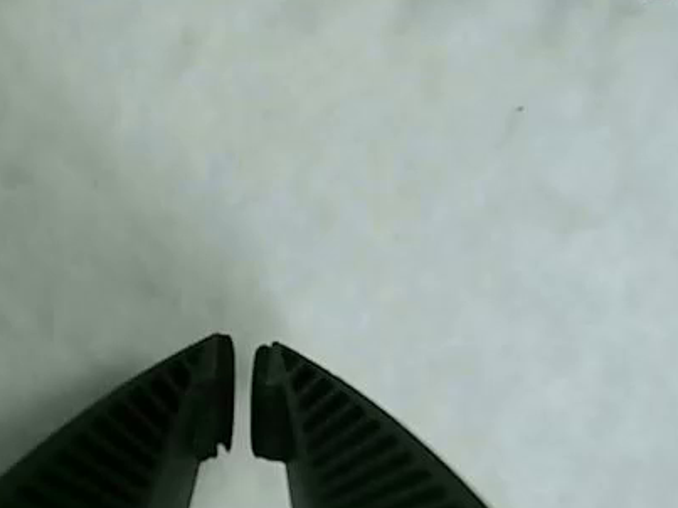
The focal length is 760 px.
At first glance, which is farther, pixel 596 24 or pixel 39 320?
pixel 596 24

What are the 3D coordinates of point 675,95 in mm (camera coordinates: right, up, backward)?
(67, 32, -164)

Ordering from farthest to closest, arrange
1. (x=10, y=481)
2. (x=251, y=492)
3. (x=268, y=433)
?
1. (x=251, y=492)
2. (x=268, y=433)
3. (x=10, y=481)

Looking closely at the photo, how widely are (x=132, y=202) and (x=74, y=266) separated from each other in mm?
16

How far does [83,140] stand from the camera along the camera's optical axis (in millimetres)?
137

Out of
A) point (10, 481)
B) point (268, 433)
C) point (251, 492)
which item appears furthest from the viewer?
point (251, 492)

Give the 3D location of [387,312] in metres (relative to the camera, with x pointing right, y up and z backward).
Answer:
(0.009, -0.011, -0.148)

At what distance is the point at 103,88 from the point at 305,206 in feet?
0.143

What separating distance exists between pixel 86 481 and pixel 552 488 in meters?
0.095

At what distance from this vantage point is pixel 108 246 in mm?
136

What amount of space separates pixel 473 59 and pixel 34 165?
0.087m

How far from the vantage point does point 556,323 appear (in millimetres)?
155

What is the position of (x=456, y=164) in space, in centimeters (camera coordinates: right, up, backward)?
(2.3, 1.8, -15.2)

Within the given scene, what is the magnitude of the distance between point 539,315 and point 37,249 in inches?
3.78

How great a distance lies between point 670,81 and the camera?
16.4 centimetres

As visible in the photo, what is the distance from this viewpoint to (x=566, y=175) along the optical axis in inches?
6.20

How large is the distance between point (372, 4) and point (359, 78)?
0.015m

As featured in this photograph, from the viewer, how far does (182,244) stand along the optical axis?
0.457 feet

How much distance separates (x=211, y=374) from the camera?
11.4 centimetres

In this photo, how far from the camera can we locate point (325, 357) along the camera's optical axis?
144 millimetres

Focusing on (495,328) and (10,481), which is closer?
(10,481)

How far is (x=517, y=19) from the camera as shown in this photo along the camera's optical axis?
157 millimetres
